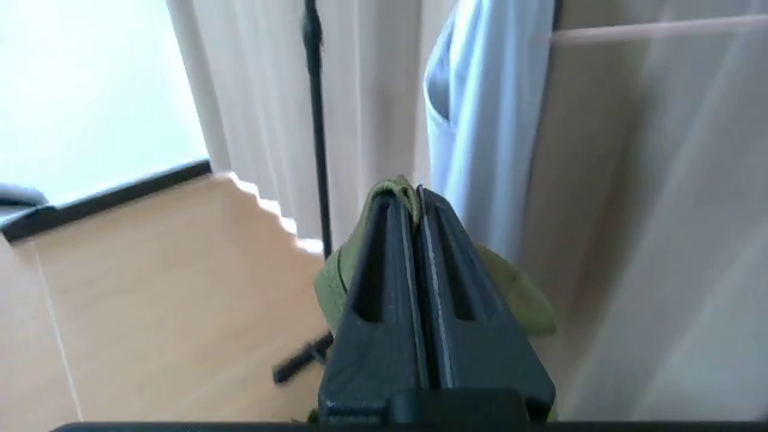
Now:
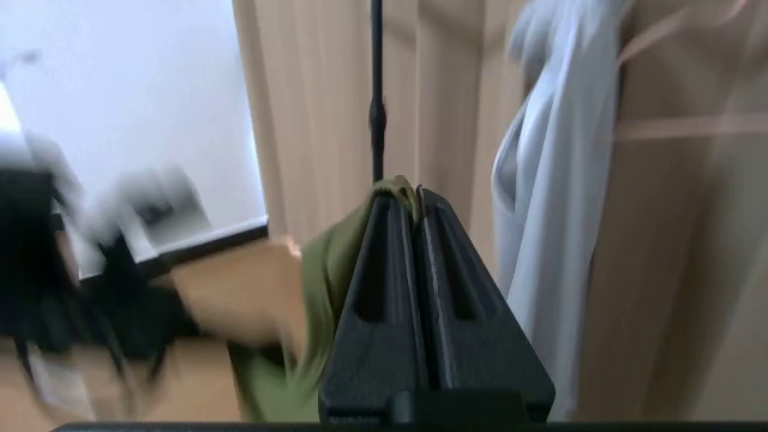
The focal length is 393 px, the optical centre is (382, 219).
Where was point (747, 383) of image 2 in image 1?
[659, 278]
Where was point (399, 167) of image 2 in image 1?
[340, 89]
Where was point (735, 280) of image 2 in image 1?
[657, 186]
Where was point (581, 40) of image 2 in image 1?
out of view
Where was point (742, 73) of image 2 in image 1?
out of view
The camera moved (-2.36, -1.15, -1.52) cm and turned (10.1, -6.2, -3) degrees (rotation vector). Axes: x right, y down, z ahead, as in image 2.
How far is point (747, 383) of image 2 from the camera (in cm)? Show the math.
Same point in image 1: (659, 278)
Lens distortion: small
With the camera's turn undone = (659, 278) rotated by (-10.1, 6.2, 3) degrees = (739, 379)
Parallax in x = 739 - 747 = -8 px, too small to triangulate
Depth by eye ≈ 51.6 cm
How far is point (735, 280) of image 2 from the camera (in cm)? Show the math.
Same point in image 1: (657, 186)
Lens distortion: small
With the camera's turn undone = (657, 186) rotated by (-10.1, 6.2, 3) degrees = (727, 273)
Parallax in x = 727 - 735 = -8 px, too small to triangulate
Depth by eye ≈ 49.6 cm
